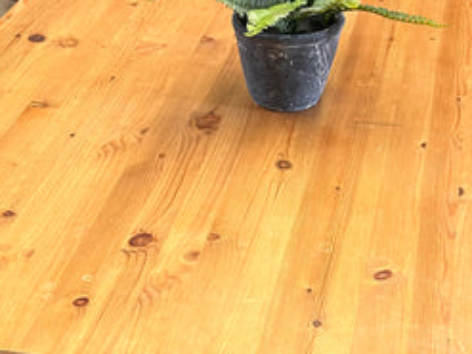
distance camera the surface at x=429, y=180
Use metres. Roughly is fine.
It's roughly 1.9 meters from the lens.
What's the distance to the black plant pot at x=287, y=66 from the camera position in metres? Roughly is fine.
Somewhere near 2.0 meters.
Range to the surface at x=371, y=234 in metres? Roughly is fine.
1.8 meters.
